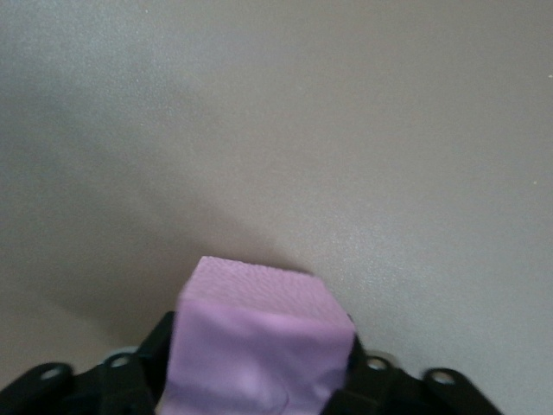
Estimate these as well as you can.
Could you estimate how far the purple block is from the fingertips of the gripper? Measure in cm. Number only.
5.8
